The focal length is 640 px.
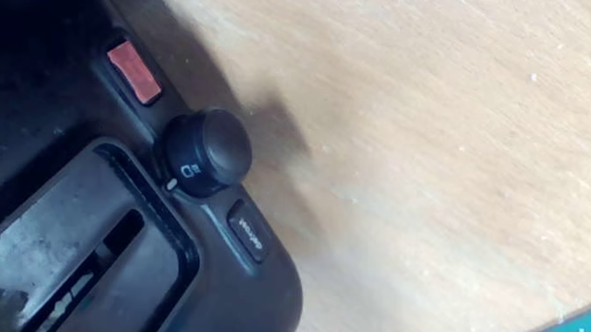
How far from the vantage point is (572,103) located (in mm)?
272

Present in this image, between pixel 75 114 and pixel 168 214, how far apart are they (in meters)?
0.056

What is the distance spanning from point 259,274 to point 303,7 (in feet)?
0.409

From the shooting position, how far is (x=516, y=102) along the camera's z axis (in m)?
0.279

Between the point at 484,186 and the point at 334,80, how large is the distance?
0.280 ft

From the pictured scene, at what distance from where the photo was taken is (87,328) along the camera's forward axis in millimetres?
225

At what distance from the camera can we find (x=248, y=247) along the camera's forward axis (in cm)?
30.3

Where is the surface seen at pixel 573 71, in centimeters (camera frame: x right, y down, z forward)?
(10.8, -3.6, 26.5)

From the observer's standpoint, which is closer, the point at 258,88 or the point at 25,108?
the point at 25,108

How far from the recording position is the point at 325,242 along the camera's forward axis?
1.190 feet

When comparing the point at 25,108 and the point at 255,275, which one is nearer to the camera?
the point at 25,108

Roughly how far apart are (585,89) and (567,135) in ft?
0.071

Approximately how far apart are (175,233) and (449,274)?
0.496ft

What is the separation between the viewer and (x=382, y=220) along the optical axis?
1.113 feet

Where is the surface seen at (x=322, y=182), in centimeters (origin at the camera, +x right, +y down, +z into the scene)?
(1.4, 0.9, 34.0)

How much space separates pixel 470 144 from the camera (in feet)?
0.975

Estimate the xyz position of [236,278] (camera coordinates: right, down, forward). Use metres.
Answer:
(-0.027, 0.052, 0.293)

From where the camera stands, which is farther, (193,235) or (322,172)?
(322,172)

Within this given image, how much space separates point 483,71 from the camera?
27.8cm

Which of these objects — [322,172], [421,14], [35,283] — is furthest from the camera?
[322,172]

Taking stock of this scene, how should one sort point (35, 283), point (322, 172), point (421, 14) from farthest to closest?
1. point (322, 172)
2. point (421, 14)
3. point (35, 283)

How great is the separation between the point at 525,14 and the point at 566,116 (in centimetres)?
4.6

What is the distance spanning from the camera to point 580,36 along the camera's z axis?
0.843 ft
